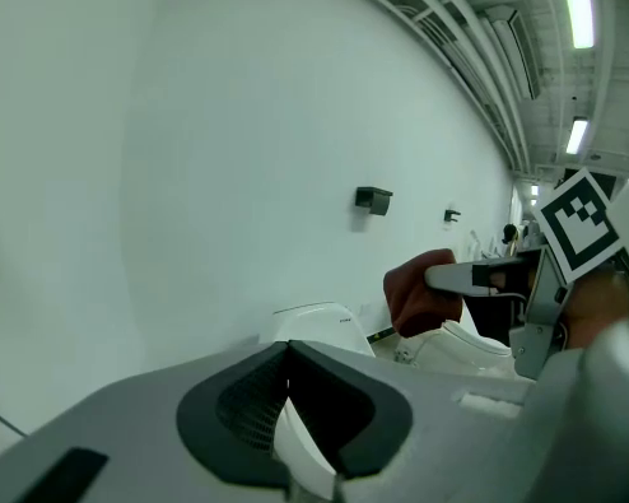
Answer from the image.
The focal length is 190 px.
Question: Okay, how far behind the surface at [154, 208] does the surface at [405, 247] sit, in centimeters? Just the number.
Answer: 80.1

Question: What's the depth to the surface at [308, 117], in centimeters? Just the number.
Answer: 73.9

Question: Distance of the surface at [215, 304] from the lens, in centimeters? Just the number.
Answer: 75.0

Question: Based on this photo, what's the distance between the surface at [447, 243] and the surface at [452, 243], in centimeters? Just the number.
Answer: 13.9

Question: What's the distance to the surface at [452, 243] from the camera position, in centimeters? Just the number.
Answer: 179.4

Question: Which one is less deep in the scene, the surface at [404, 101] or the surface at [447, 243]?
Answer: surface at [404, 101]

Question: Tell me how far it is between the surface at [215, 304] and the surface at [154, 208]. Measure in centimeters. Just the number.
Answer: 46.6

